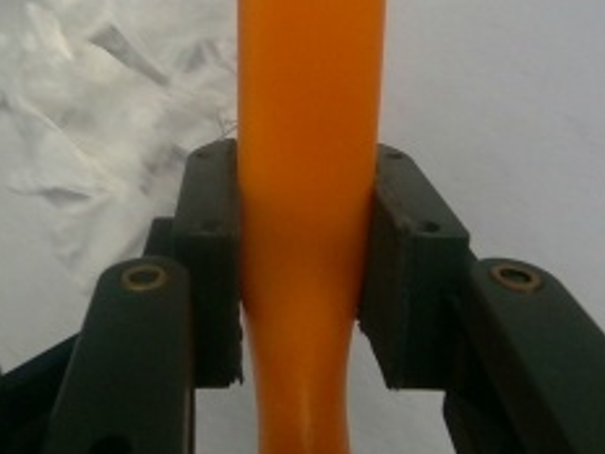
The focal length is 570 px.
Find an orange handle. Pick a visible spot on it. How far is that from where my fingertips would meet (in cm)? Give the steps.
Where the fingertips would meet: pixel (289, 189), depth ~ 11.2 cm
Orange handle: pixel (309, 105), depth ~ 8.3 cm
Ahead = object depth - fingertip depth = 8.3 - 11.2 = -2.9 cm
Right of the fingertips ~ 0.1 cm
Down from the fingertips ~ -1.4 cm
Total distance = sqrt(ahead**2 + right**2 + down**2) = sqrt((-2.9)**2 + 0.1**2 + (-1.4)**2) = 3.2 cm
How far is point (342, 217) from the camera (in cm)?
8.7
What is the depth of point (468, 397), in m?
0.072
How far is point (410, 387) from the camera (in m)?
0.079
